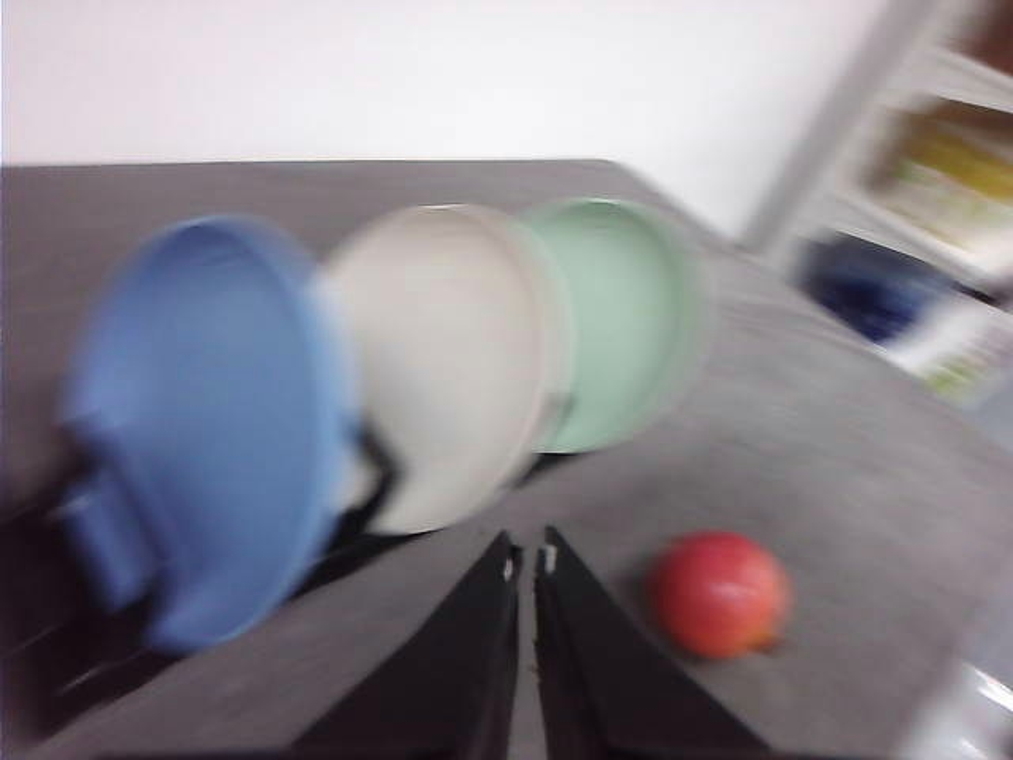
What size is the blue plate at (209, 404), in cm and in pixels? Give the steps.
Actual size ≈ 20.4 cm
Edge pixels: (207, 217), (214, 641)
Size in the image = √((214 − 207)² + (641 − 217)²) = 424 px
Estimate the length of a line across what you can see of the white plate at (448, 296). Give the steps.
Actual size ≈ 19.2 cm
Edge pixels: (426, 208), (484, 503)
Size in the image = √((484 − 426)² + (503 − 208)²) = 301 px
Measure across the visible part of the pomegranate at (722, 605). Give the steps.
Actual size ≈ 7.7 cm
Edge pixels: (722, 532), (722, 657)
Size in the image = 657 − 532 = 125 px
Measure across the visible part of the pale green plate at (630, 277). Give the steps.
Actual size ≈ 18.7 cm
Edge pixels: (612, 201), (629, 435)
Size in the image = √((629 − 612)² + (435 − 201)²) = 235 px
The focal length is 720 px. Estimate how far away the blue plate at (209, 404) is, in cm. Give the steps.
Distance = focal length × actual size / size in the image = 720 × 20.4 / 424 = 34.6 cm
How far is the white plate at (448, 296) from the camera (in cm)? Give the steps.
Distance = focal length × actual size / size in the image = 720 × 19.2 / 301 = 45.9 cm
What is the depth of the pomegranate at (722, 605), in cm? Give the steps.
Distance = focal length × actual size / size in the image = 720 × 7.7 / 125 = 44.4 cm
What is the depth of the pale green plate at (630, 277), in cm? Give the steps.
Distance = focal length × actual size / size in the image = 720 × 18.7 / 235 = 57.3 cm
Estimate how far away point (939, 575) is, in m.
0.63
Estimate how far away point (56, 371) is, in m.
0.48
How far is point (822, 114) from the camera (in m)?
1.54
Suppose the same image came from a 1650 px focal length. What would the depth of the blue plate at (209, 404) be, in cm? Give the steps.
Distance = focal length × actual size / size in the image = 1650 × 20.4 / 424 = 79.4 cm
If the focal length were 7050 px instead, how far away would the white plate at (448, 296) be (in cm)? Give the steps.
Distance = focal length × actual size / size in the image = 7050 × 19.2 / 301 = 449.7 cm
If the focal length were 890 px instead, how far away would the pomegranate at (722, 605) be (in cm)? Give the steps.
Distance = focal length × actual size / size in the image = 890 × 7.7 / 125 = 54.8 cm
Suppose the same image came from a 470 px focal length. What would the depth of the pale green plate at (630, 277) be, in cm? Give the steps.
Distance = focal length × actual size / size in the image = 470 × 18.7 / 235 = 37.4 cm
